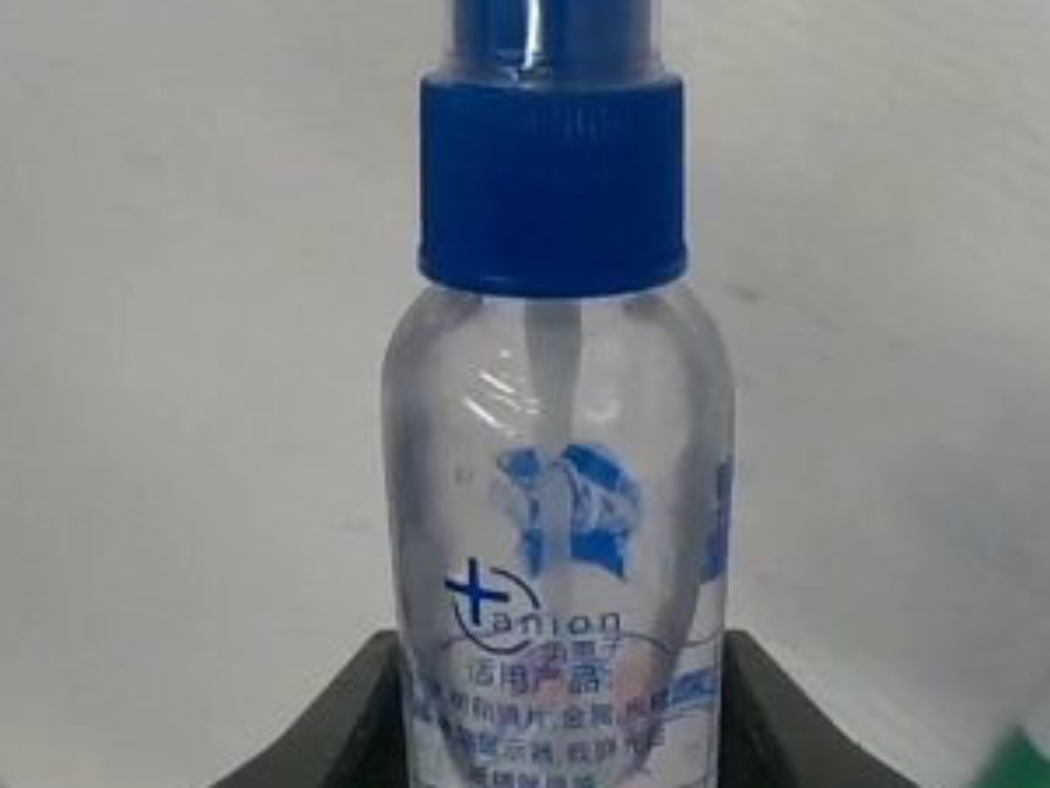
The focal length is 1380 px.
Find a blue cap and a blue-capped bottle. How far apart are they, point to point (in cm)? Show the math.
Blue cap: pixel (547, 110), depth ≈ 10.4 cm
Blue-capped bottle: pixel (558, 376), depth ≈ 10.9 cm
Gap across the image ≈ 2.0 cm
Depth gap = 10.9 - 10.4 = 0.5 cm
Straight-line distance = √(gap across the image² + depth gap²) = √(2.0² + 0.5²) = 2.1 cm
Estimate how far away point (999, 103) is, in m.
0.210
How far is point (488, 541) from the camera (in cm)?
11.3
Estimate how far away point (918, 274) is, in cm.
21.8
